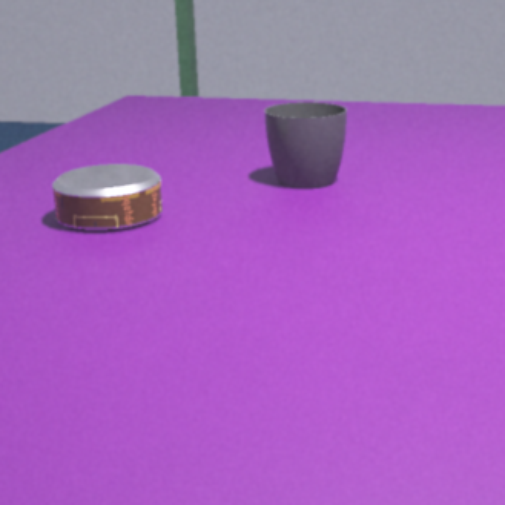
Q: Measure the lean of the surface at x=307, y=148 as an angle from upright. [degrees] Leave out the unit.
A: 7
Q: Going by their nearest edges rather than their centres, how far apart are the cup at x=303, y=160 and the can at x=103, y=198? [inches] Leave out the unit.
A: 4
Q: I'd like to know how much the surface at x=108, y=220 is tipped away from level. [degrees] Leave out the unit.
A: 89
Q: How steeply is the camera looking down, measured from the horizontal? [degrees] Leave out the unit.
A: 20
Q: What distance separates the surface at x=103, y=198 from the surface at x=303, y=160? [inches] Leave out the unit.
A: 7
